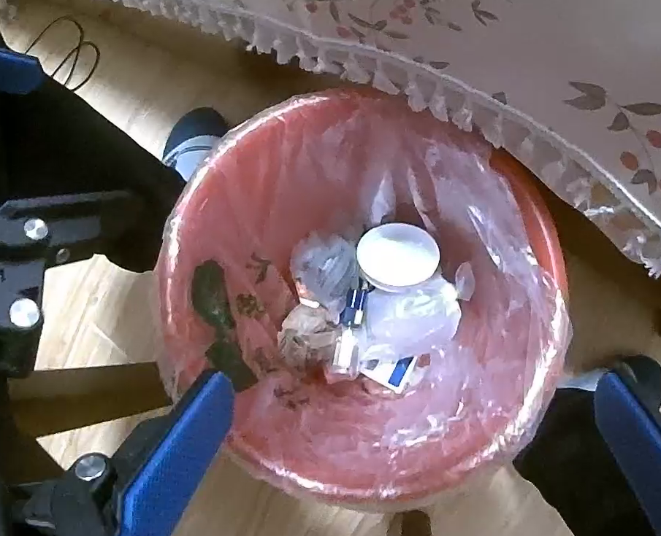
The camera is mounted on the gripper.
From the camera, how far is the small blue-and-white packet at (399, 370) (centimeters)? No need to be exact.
51 centimeters
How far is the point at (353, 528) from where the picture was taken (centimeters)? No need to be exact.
54 centimeters
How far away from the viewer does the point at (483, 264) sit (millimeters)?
434 millimeters
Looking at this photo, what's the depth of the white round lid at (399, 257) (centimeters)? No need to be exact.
48 centimeters
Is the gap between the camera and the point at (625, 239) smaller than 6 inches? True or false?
false
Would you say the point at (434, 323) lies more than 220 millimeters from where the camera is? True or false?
true
